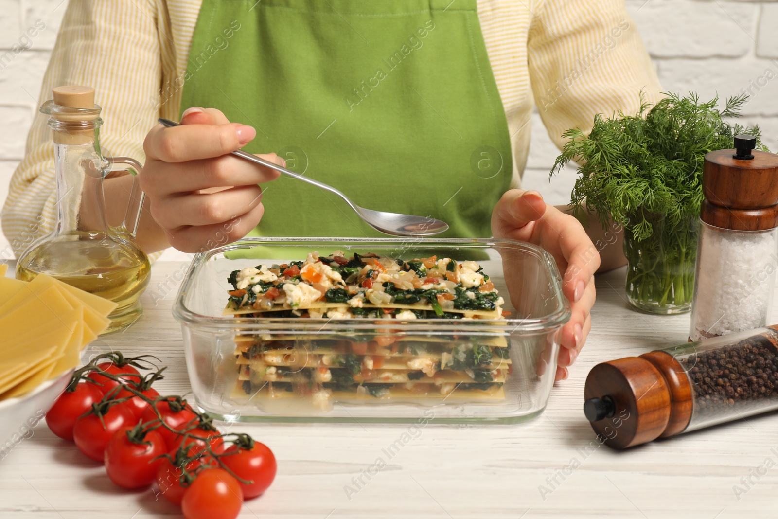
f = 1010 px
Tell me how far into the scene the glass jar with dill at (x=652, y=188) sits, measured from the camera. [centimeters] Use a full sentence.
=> Judging by eye, the glass jar with dill at (x=652, y=188) is 64.6 cm from the camera.
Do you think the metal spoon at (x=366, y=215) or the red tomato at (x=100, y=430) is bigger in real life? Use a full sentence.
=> Measured along its longest side, the larger of the metal spoon at (x=366, y=215) and the red tomato at (x=100, y=430) is the metal spoon.
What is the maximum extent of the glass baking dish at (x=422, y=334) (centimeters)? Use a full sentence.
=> End to end, the glass baking dish at (x=422, y=334) spans about 20.7 cm.
